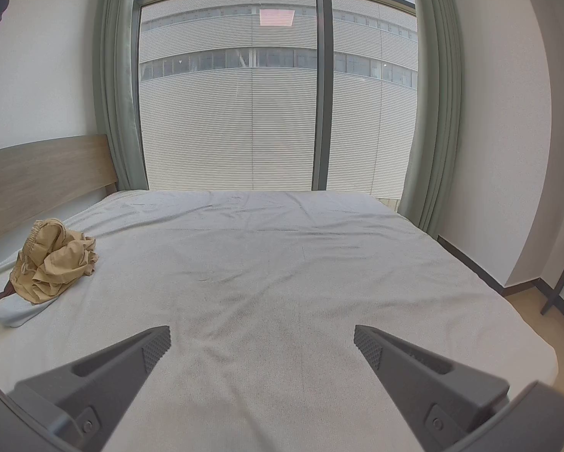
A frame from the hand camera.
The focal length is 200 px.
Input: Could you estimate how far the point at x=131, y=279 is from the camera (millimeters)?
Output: 452 mm
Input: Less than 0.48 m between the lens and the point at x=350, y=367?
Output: Yep
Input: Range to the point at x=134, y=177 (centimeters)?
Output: 125.4 cm
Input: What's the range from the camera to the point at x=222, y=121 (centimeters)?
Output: 132.5 cm
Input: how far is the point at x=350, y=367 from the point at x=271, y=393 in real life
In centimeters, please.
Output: 13.9 cm
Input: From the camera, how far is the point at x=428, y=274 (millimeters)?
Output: 540 mm
